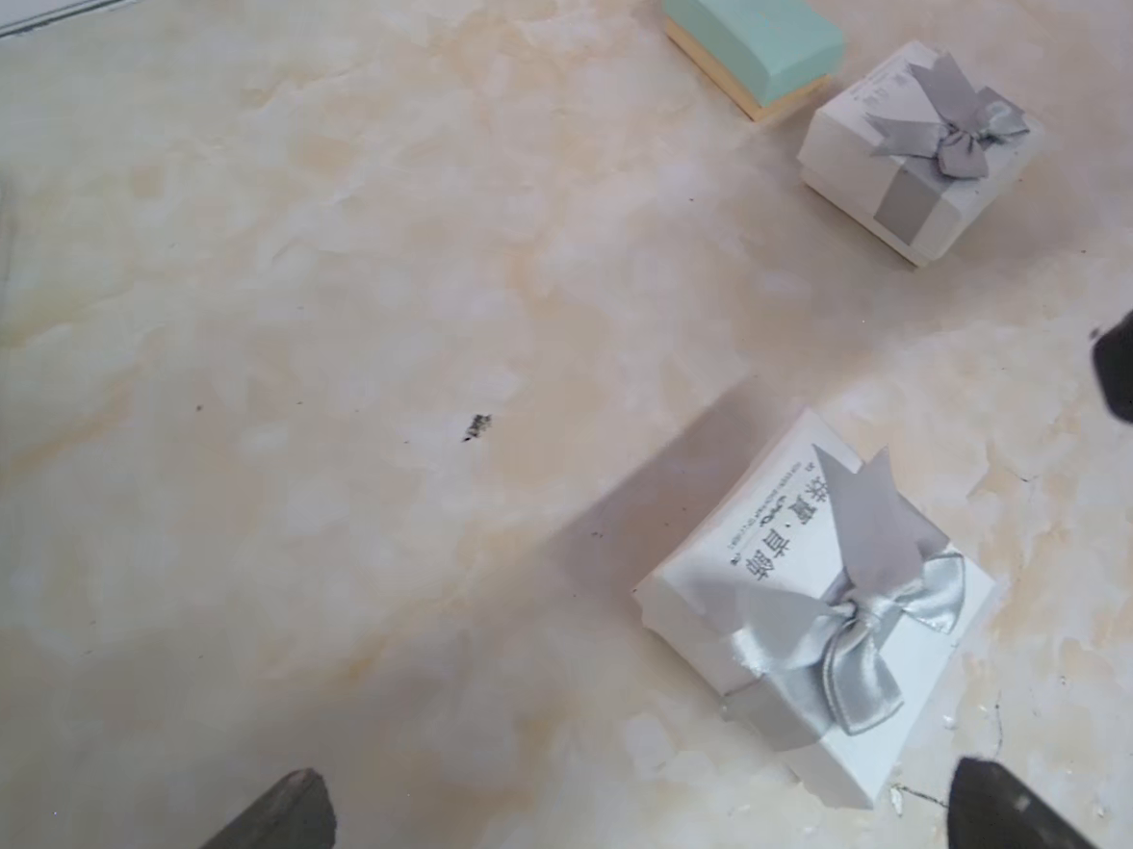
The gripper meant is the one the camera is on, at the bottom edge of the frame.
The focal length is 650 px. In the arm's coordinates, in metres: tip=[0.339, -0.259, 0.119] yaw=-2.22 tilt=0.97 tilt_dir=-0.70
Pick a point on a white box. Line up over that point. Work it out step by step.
White box: at (694, 596)
Spot straight below the gripper: (609, 810)
Offset right in the picture ~ 0.019 m
Offset up in the picture ~ 0.046 m
Picture right, in the arm's axes = (cos(yaw), sin(yaw)) = (cos(-2.22), sin(-2.22)) = (-0.605, -0.797)
Picture up, in the arm's axes = (-sin(yaw), cos(yaw)) = (0.797, -0.605)
Move = offset right * picture right + offset up * picture up = 0.019 * (-0.605, -0.797) + 0.046 * (0.797, -0.605) = (0.025, -0.043) m
New position = tip + move = (0.339, -0.259) + (0.025, -0.043) = (0.364, -0.302) m
Distance to move = sqrt(0.025**2 + (-0.043)**2) = 0.050 m
Lined up before moving (within 0.02 m)? 0.050 >= 0.02, so no
